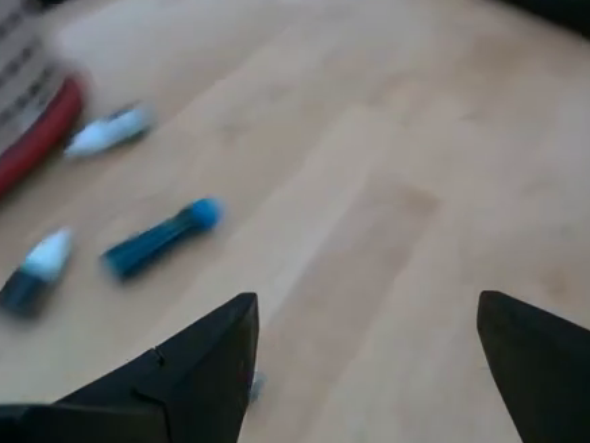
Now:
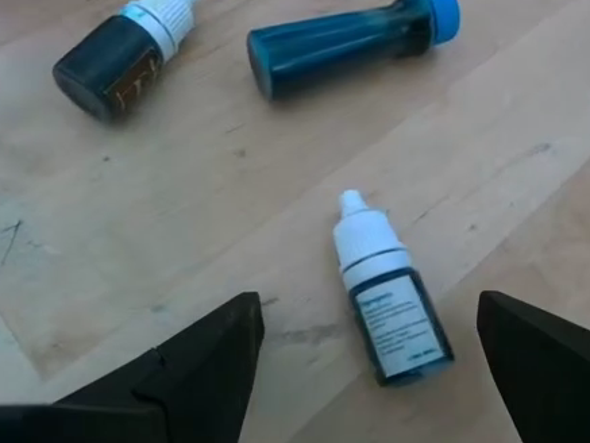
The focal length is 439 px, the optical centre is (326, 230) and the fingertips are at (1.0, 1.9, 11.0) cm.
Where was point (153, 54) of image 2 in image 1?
[42, 284]
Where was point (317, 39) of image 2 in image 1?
[140, 246]
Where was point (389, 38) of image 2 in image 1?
[181, 232]
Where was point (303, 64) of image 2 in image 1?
[138, 259]
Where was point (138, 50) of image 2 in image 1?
[32, 286]
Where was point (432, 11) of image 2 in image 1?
[199, 214]
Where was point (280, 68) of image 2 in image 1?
[125, 264]
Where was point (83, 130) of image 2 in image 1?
[11, 329]
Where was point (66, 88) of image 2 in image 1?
out of view
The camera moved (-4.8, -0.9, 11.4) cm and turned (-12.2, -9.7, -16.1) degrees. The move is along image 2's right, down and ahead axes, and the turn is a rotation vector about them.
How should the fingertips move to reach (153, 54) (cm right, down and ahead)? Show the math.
In image 1: (42, 284)
Lens distortion: small
Without the rotation = (42, 284) rotated by (12.2, 9.7, 16.1) degrees = (143, 125)
Parallax in y = 125 - 54 = 71 px
Pixels from centre = 125 - 230 = -105 px
Depth = (focal length × move down - pixels from centre × move ahead) / parallax = (439 × (-0.9) - (-105) × 11.4) / 71 = (-395.1 - (-1197)) / 71 = 801.9 / 71 = 11.3 cm
Right of the camera = (x - centre x) × depth / focal length = (153 - 326) × 11.3 / 439 = -4.5 cm
Down from the camera = (y - centre y) × depth / focal length = (54 - 230) × 11.3 / 439 = -4.5 cm
From the fingertips = (right, down, depth) - fingertips = (-4.5, -4.5, 11.3) - (1.0, 1.9, 11.0) = (-5.5, -6.4, 0.3) cm
Between the fingers? no
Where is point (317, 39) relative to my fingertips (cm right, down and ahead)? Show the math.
In image 1: (140, 246)
Lens distortion: small
Without the rotation = (140, 246) rotated by (12.2, 9.7, 16.1) degrees = (234, 113)
Parallax in x = 234 - 317 = -83 px
Pixels from centre = 234 - 326 = -92 px
Depth = (focal length × move right - pixels from centre × move ahead) / parallax = (439 × (-4.8) - (-92) × 11.4) / (-83) = (-2107.2 - (-1048.8)) / (-83) = -1058.4 / (-83) = 12.8 cm
Right of the camera = (x - centre x) × depth / focal length = (317 - 326) × 12.8 / 439 = -0.3 cm
Down from the camera = (y - centre y) × depth / focal length = (39 - 230) × 12.8 / 439 = -5.6 cm
From the fingertips = (right, down, depth) - fingertips = (-0.3, -5.6, 12.8) - (1.0, 1.9, 11.0) = (-1.3, -7.5, 1.8) cm
Between the fingers? no
